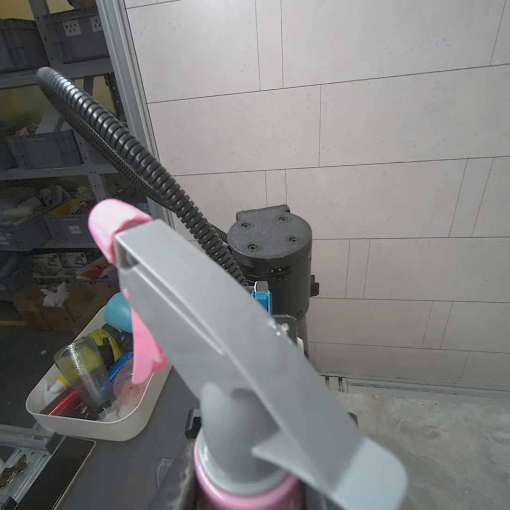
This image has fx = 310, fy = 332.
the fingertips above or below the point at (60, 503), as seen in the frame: Above.
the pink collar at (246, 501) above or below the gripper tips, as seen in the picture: Below.
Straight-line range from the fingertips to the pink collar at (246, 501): 2.1 cm.
